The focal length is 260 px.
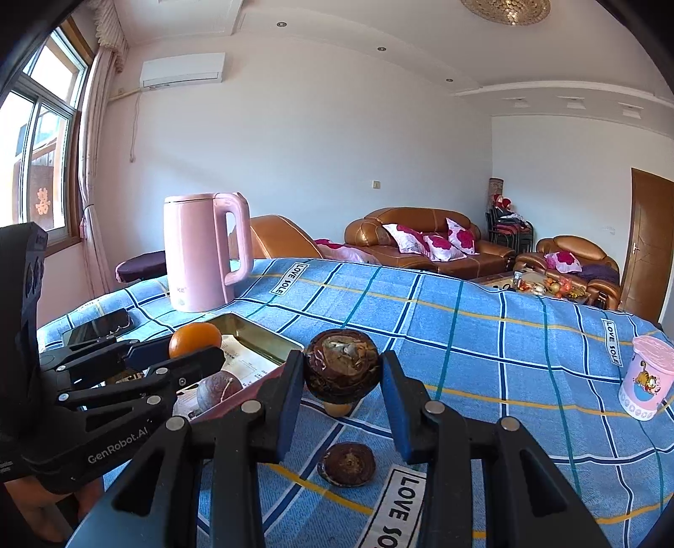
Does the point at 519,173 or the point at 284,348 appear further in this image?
the point at 519,173

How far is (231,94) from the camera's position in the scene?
1712 millimetres

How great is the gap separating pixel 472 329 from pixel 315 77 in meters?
2.821

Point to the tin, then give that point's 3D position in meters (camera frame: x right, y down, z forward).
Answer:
[249,327], at (-0.116, 0.047, 0.313)

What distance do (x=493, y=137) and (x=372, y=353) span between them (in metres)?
5.021

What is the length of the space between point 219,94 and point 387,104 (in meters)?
1.873

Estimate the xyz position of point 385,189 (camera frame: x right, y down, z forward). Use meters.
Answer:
(0.521, -1.154, 2.775)

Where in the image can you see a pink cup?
(647, 384)

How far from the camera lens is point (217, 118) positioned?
1745mm

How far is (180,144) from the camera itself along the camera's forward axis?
1674 mm

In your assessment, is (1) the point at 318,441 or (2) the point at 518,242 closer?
(1) the point at 318,441

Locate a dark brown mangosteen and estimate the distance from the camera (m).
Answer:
(342,370), 0.108 m

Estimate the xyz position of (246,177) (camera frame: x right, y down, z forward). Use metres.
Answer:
(-0.847, -1.016, 2.070)

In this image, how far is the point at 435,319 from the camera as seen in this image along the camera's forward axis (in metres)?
0.362

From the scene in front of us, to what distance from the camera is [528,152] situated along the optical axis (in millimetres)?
2876

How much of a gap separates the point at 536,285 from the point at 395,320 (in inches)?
68.37

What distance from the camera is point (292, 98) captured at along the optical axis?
6.523 ft

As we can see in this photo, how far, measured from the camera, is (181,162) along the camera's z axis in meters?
1.744

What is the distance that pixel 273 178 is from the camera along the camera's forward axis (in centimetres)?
218.9

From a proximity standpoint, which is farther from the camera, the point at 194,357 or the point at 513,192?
the point at 513,192
